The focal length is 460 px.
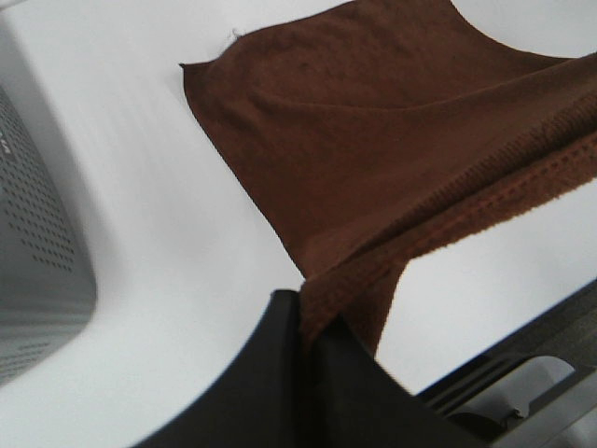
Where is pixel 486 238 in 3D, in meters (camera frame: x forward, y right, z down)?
(0.467, 0.191, 0.035)

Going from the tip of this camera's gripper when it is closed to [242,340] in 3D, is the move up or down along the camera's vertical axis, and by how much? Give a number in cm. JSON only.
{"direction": "down", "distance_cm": 9.6}

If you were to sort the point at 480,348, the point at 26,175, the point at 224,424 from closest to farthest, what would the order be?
the point at 224,424, the point at 26,175, the point at 480,348

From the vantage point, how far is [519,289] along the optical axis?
45.4cm

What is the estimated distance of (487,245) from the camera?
18.28 inches

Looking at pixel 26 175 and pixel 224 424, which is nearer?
pixel 224 424

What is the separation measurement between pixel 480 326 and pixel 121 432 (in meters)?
0.343

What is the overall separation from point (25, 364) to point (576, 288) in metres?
0.518

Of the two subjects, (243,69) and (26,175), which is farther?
(243,69)

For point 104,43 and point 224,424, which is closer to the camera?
point 224,424

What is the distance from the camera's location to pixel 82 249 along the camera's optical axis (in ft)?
1.441

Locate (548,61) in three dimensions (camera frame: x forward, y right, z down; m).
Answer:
(0.506, 0.273, -0.155)

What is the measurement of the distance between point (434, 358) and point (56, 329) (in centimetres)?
33.0

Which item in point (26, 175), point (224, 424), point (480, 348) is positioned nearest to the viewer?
point (224, 424)

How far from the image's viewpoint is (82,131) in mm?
480

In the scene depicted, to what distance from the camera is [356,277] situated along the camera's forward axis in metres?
0.096

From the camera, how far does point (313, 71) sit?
502 mm

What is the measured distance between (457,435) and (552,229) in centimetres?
47.5

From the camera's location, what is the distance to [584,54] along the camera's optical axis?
0.526m

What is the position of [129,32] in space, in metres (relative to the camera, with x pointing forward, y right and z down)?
(0.512, -0.185, -0.189)

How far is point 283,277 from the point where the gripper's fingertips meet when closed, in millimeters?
332

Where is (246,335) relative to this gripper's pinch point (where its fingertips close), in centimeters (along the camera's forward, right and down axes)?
(31.4, -4.7, 9.2)

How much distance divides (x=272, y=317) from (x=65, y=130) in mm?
456

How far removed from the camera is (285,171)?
18.16 inches

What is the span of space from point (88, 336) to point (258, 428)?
1.386 feet

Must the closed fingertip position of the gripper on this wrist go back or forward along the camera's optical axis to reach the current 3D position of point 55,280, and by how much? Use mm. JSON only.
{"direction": "forward", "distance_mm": 201}

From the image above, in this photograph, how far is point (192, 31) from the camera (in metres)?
0.515
